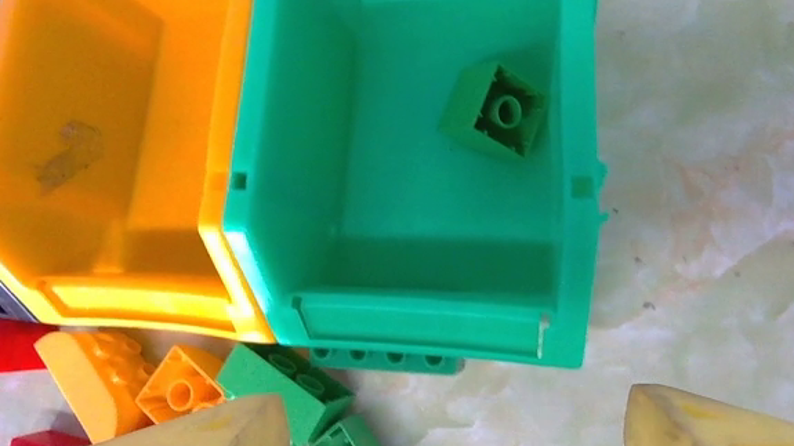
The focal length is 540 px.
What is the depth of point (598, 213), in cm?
15.6
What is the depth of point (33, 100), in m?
0.230
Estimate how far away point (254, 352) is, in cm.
22.3
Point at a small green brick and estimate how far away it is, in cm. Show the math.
Position in the image: (318, 398)
Edge pixels: (232, 351), (330, 425)
Size in pixels = √((330 − 232)² + (425 − 351)²) = 123 px
Physical size ≈ 5.1 cm
Depth = focal length × physical size ÷ size in pixels = 540 × 5.1 ÷ 123 = 22.4 cm
